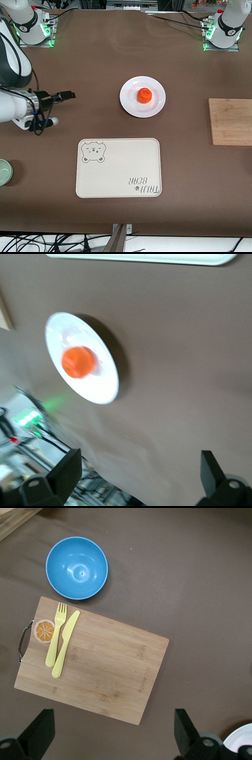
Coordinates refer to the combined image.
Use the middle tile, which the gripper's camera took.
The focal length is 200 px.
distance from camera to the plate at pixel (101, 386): 48.9 cm.
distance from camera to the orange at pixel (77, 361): 42.9 cm.
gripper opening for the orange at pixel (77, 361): 7.3 cm.
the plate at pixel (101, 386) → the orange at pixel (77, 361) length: 8.7 cm.
